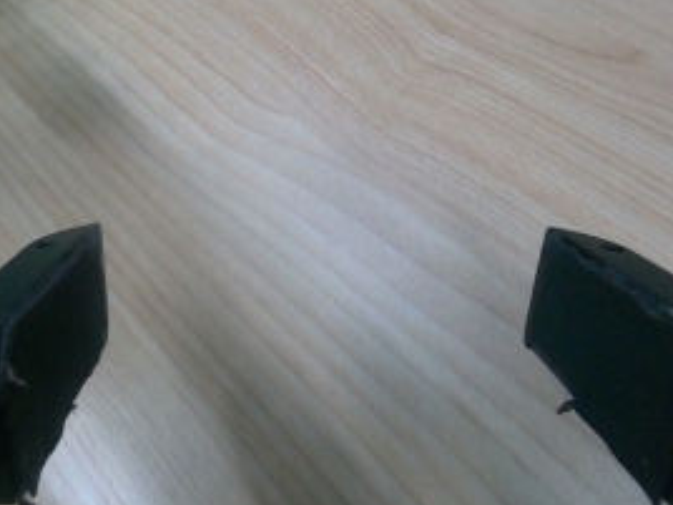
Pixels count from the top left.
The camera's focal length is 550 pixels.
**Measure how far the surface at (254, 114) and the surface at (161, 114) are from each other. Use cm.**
3.1

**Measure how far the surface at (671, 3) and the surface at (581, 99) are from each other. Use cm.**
5.7

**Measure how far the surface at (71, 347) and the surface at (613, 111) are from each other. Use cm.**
16.6

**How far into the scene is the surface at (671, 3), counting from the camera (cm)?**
19.8

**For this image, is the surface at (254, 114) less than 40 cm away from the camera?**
Yes

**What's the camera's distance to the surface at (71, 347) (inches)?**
3.0

